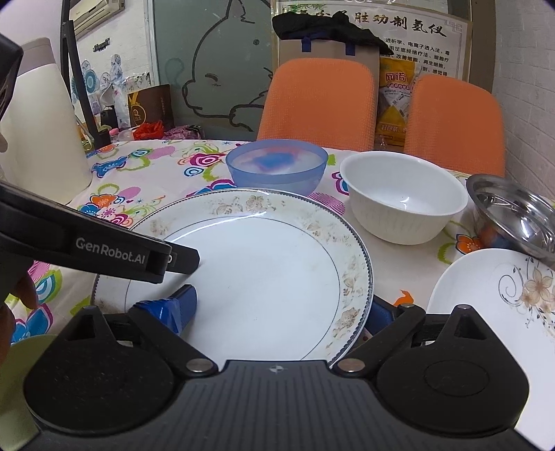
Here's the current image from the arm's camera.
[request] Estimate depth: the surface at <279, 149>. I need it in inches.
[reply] 11.2 inches
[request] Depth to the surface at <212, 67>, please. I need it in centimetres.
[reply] 124.9 centimetres
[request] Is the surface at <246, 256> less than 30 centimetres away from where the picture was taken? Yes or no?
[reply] Yes
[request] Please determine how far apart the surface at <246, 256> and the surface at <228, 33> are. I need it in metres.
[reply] 1.438 metres
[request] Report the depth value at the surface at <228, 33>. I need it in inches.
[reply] 43.4 inches
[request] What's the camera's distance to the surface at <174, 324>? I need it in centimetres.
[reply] 10.2 centimetres
